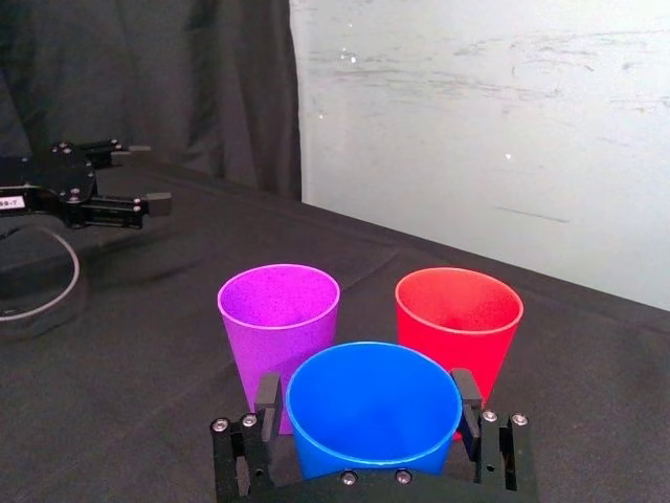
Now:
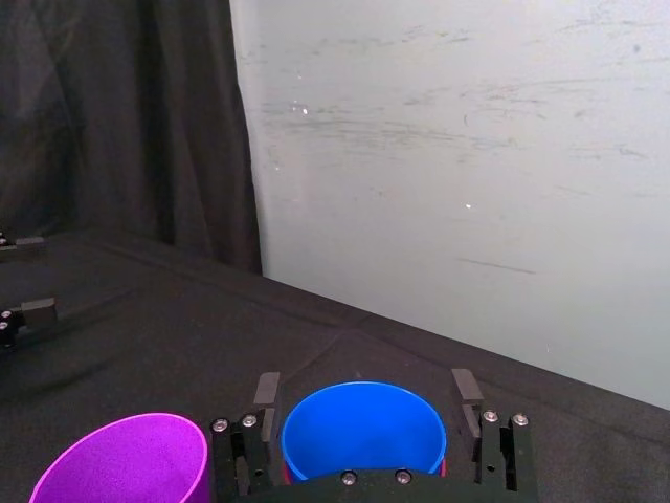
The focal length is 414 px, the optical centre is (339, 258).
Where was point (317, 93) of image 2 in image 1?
[367, 42]
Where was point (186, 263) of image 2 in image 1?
[245, 194]
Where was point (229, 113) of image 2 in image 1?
[280, 59]
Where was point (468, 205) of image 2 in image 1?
[508, 156]
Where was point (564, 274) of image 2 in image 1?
[596, 222]
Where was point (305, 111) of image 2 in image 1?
[353, 60]
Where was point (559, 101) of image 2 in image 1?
[609, 53]
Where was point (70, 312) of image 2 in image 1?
[151, 226]
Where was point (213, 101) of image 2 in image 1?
[264, 46]
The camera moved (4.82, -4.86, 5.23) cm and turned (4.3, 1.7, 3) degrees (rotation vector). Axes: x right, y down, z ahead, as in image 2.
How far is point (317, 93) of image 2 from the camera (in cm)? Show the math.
In image 1: (367, 42)
Lens distortion: small
With the camera's turn undone = (367, 42) rotated by (-4.3, -1.7, -3) degrees = (344, 80)
Parallax in x = 344 − 317 = 27 px
Pixels from centre = 344 − 339 = 5 px
Depth = (focal length × move right − pixels from centre × move ahead) / parallax = (414 × 4.82 − 5 × 5.23) / 27 = (1995.48 − 26.15) / 27 = 1969.33 / 27 = 72.9 cm
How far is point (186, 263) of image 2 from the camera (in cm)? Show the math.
In image 1: (245, 194)
Lens distortion: small
With the camera's turn undone = (245, 194) rotated by (-4.3, -1.7, -3) degrees = (230, 230)
Parallax in x = 230 − 186 = 44 px
Pixels from centre = 230 − 339 = -109 px
Depth = (focal length × move right − pixels from centre × move ahead) / parallax = (414 × 4.82 − (-109) × 5.23) / 44 = (1995.48 − (-570.07)) / 44 = 2565.55 / 44 = 58.3 cm
